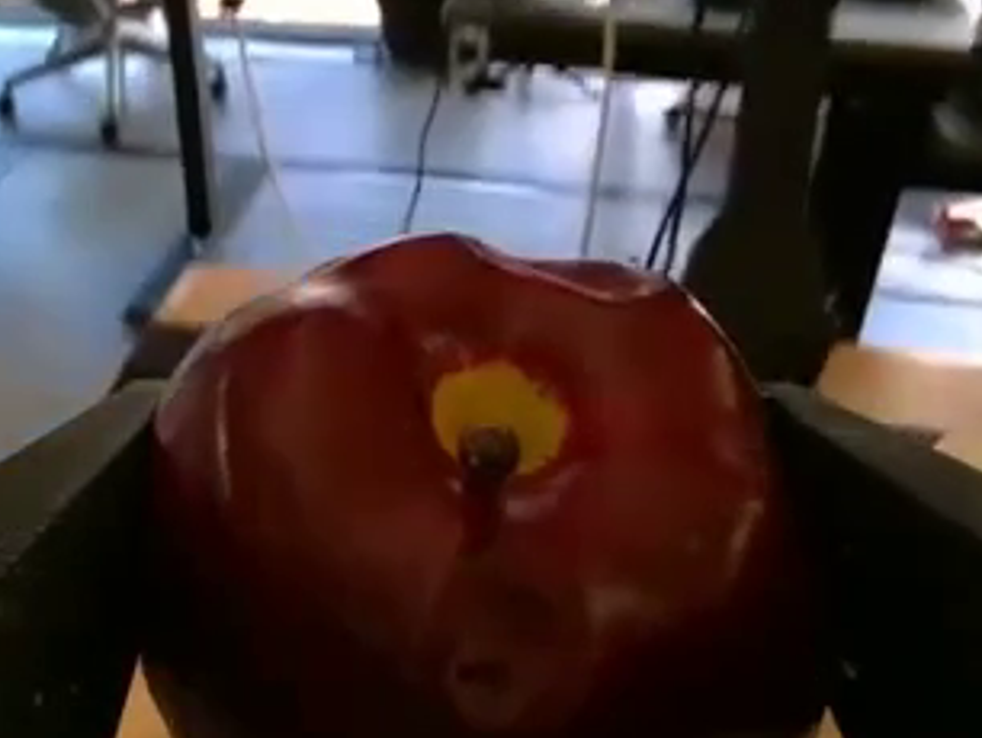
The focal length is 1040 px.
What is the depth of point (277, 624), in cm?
8.2
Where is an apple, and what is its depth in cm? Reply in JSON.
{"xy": [486, 604], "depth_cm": 7.9}
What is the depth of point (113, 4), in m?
2.970
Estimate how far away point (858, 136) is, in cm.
89.1
